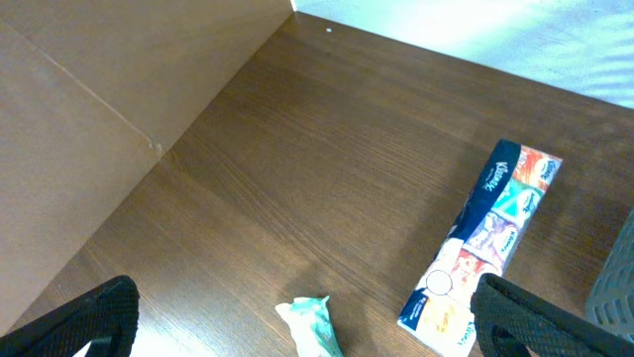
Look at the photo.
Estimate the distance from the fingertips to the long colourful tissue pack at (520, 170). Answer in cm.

38.1 cm

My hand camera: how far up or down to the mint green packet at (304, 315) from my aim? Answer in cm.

23.7 cm down

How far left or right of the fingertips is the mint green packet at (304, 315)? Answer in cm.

1.5 cm to the left

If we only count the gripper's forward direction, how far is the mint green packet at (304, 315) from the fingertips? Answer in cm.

19.7 cm

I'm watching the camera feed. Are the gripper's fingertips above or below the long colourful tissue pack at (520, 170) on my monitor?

below

